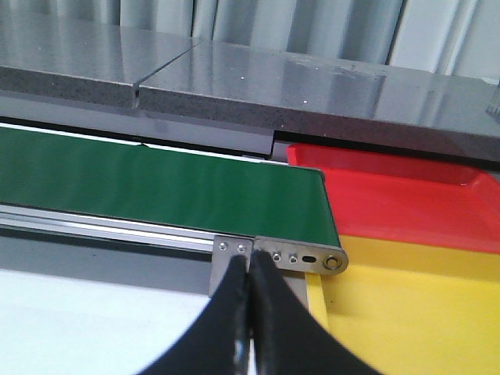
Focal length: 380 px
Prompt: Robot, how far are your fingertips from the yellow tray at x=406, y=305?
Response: It measures 0.304 metres.

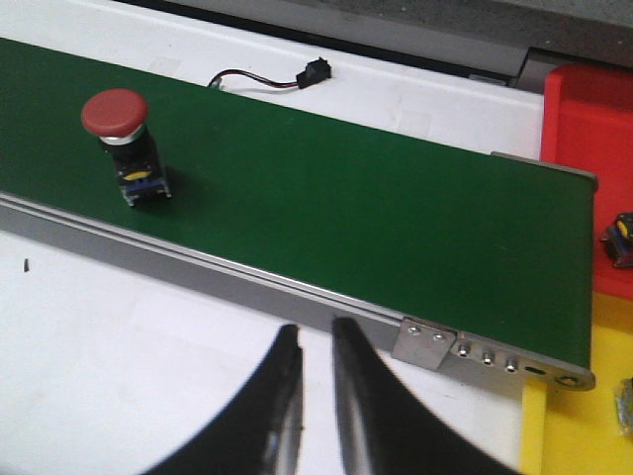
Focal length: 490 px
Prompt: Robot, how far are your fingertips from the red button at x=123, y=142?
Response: It measures 0.222 metres.

